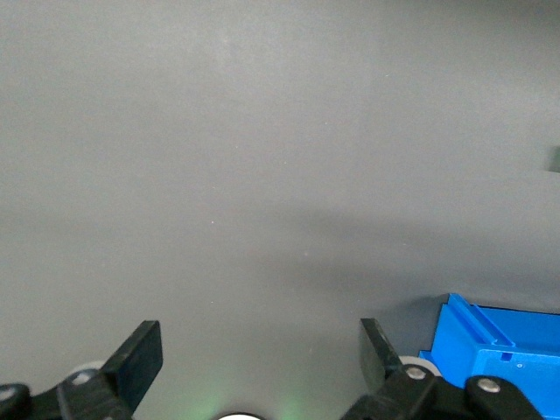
> How do I reposition the tool tip sideways and up or down so it's aimed at the blue bin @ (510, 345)? A rough figure will do. Answer in a sentence.
Aiming the tool tip at the blue bin without moving forward requires 30 cm to the right and 13 cm down.
> how far forward along the approach axis is the blue bin relative to the finger tips
A rough figure will do. Answer in a sentence.
The fingertips would draw level with the blue bin after a forward move of 26 cm.
